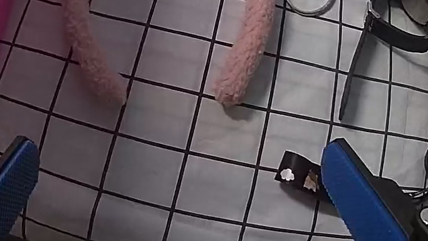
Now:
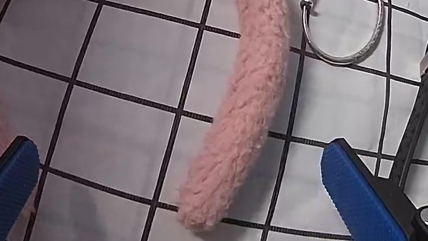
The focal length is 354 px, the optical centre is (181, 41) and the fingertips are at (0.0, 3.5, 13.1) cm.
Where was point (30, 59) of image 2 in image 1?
[117, 13]
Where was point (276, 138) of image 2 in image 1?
[270, 56]
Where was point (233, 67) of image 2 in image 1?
[243, 14]
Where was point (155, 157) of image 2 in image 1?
[199, 67]
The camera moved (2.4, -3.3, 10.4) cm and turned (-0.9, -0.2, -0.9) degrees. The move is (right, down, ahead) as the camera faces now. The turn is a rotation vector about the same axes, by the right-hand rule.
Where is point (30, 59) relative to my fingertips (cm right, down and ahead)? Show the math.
Match in image 1: (117, 13)
Lens distortion: too large to triangulate
Depth by eye ≈ 15.0 cm
Right of the camera ≈ -6.8 cm
Down from the camera ≈ 0.8 cm
From the fingertips = (right, down, depth) - fingertips = (-6.8, 0.8, 15.0) - (0.0, 3.5, 13.1) = (-6.8, -2.7, 1.9) cm
If I closed now, would that point be between the fingertips? no
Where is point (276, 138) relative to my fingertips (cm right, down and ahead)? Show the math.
Match in image 1: (270, 56)
Lens distortion: small
Corrected for the turn = (270, 56) rotated by (0.9, 0.2, 0.9) degrees = (271, 52)
Shift in y = 52 - 138 = -86 px
Pixels from centre = 52 - 41 = 11 px
Depth = (focal length × move down - pixels from centre × move ahead) / shift = (354 × (-3.3) - 11 × 10.4) / (-86) = (-1168.2 - 114.4) / (-86) = -1282.6 / (-86) = 14.9 cm
Right of the camera ≈ 4.3 cm
Down from the camera ≈ 4.3 cm
From the fingertips = (right, down, depth) - fingertips = (4.3, 4.3, 14.9) - (0.0, 3.5, 13.1) = (4.3, 0.8, 1.8) cm
If I closed now, would that point be between the fingertips? no
